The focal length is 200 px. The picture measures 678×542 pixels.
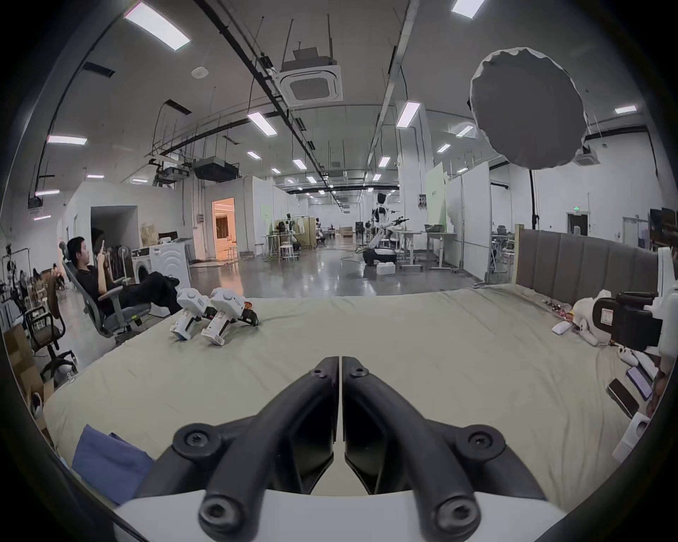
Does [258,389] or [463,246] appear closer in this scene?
[258,389]

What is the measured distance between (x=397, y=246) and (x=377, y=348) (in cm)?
450.7

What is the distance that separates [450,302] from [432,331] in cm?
30.0

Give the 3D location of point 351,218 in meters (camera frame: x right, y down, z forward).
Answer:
(0.458, -1.932, 7.165)

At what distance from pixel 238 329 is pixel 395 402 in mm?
761

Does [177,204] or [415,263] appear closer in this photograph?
[415,263]

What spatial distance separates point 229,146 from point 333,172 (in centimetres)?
408.4

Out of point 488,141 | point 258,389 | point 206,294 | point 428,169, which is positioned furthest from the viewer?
point 428,169

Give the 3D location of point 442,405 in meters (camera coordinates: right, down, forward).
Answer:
(0.208, 0.272, 0.310)

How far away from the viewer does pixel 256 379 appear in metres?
0.417

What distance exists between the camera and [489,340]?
1.617 ft

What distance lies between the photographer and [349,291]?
8.980 ft

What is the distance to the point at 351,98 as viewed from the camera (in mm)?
4425

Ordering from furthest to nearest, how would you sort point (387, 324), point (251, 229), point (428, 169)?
point (251, 229) > point (428, 169) > point (387, 324)

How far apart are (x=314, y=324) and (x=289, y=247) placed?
493.5 cm

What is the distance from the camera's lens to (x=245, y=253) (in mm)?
6473

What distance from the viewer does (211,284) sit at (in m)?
3.502

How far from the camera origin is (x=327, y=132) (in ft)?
19.933

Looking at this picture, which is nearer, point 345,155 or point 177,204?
point 177,204

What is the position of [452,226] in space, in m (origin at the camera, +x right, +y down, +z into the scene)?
(2.124, -0.855, 3.308)

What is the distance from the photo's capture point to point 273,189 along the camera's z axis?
704.2 cm

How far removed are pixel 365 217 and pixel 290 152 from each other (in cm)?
379.7

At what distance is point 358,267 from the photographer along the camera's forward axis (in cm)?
422.2
